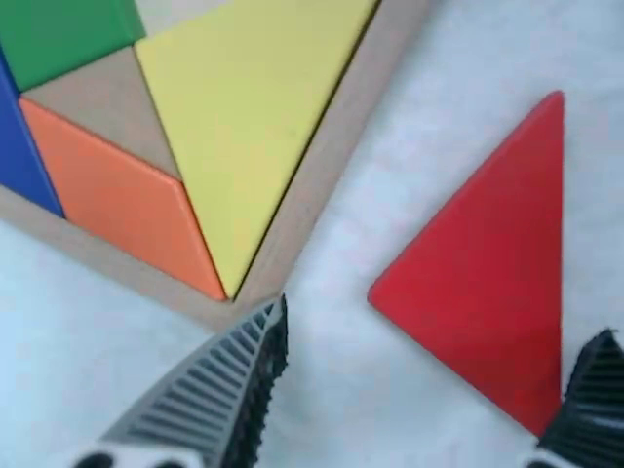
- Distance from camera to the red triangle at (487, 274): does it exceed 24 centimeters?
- no
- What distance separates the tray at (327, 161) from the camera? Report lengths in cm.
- roughly 11.8 centimeters
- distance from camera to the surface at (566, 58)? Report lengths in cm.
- roughly 10.8 centimeters
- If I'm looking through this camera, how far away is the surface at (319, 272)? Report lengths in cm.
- roughly 12.9 centimeters
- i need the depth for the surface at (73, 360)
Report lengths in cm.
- roughly 14.8 centimeters
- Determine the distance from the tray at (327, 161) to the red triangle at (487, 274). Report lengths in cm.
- roughly 5.3 centimeters
